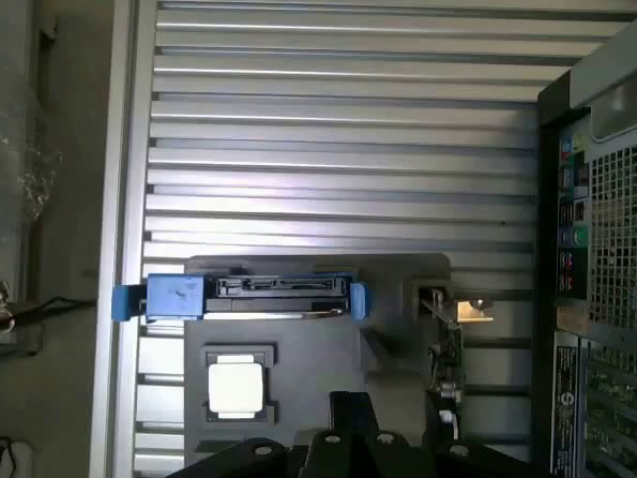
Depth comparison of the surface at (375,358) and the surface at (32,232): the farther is the surface at (32,232).
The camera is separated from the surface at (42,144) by 1.156 m.
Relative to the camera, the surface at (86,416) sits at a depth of 1.176 m.
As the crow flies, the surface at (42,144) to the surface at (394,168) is 1.171 m.
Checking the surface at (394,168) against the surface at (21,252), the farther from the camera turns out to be the surface at (21,252).
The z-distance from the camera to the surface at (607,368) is 0.295 m.
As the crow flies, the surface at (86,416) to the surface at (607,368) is 1.301 m.
